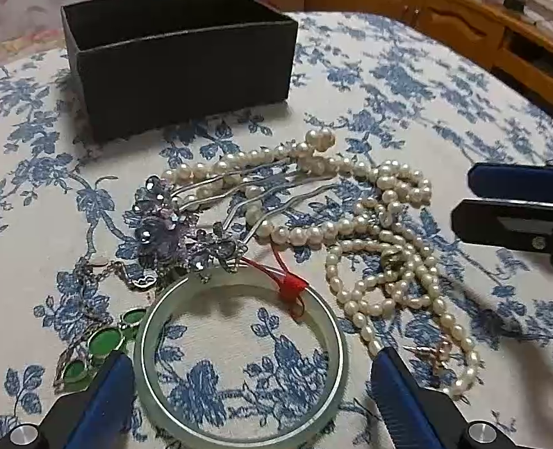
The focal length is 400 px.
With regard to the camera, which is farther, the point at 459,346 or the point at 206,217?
the point at 206,217

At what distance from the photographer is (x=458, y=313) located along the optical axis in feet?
0.500

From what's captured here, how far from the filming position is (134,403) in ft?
0.365

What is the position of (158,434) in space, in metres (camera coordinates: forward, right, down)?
(0.106, -0.036, 0.065)

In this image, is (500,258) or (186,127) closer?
(500,258)

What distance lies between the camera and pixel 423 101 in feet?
0.949

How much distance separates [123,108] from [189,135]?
4.1cm

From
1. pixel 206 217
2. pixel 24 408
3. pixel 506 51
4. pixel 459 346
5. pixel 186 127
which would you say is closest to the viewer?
pixel 24 408

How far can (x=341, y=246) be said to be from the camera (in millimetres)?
166

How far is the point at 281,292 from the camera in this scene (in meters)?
0.145

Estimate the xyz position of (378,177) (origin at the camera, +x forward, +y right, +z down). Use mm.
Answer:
(201, 53, -25)

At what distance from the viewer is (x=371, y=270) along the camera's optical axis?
16.4 cm

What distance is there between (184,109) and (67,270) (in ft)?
0.387

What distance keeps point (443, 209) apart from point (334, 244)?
0.235 feet

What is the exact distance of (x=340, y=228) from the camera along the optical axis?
17.2 cm

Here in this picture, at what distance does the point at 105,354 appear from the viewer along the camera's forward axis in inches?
4.63

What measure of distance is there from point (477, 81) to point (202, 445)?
0.408m

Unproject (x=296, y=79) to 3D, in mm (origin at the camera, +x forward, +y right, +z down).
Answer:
(283, 16, -109)

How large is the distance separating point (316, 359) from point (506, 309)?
96 millimetres

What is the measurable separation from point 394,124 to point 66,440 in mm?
252

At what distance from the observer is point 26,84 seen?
257mm

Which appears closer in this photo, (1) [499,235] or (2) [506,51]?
(1) [499,235]

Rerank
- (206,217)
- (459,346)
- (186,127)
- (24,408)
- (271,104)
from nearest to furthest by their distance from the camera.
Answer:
(24,408) → (459,346) → (206,217) → (186,127) → (271,104)
